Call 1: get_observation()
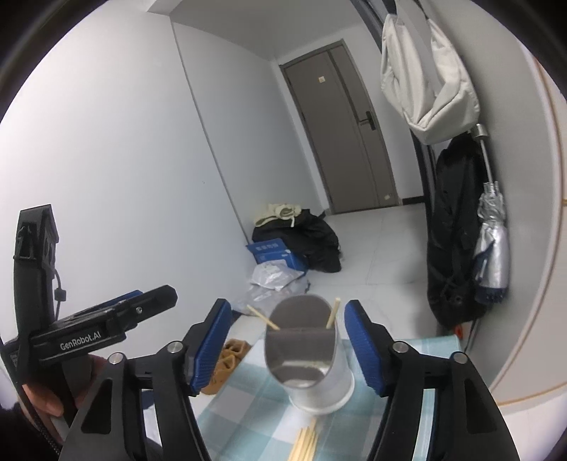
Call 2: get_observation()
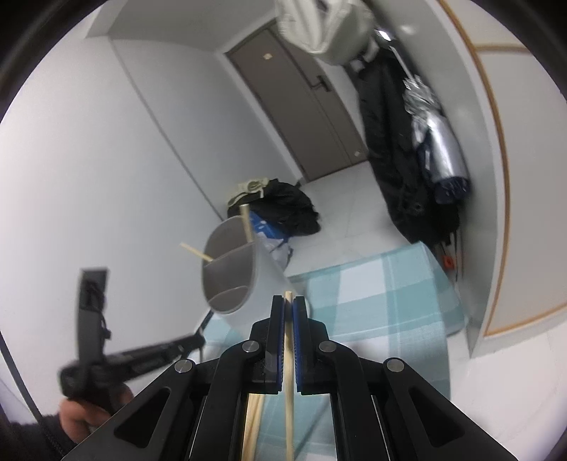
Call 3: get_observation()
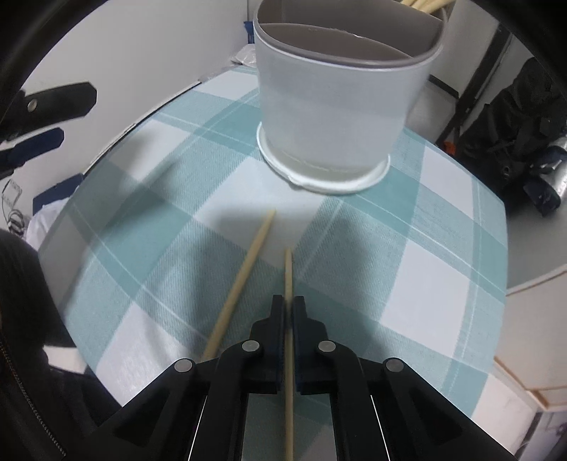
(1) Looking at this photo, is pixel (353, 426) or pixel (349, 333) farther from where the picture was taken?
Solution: Pixel (349, 333).
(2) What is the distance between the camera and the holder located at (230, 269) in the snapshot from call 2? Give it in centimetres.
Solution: Approximately 30 cm.
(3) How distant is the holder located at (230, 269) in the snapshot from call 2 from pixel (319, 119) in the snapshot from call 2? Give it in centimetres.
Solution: Approximately 237 cm.
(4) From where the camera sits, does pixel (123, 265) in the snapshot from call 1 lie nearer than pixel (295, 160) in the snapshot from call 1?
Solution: Yep.
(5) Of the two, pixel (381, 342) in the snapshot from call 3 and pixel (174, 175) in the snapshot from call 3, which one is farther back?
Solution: Pixel (174, 175) in the snapshot from call 3.
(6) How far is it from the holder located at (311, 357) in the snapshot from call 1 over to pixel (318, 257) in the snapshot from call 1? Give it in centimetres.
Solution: Approximately 114 cm.
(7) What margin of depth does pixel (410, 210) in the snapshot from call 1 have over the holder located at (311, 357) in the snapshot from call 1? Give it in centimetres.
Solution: Approximately 173 cm.
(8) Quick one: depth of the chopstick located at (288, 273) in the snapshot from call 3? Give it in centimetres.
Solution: Approximately 13 cm.
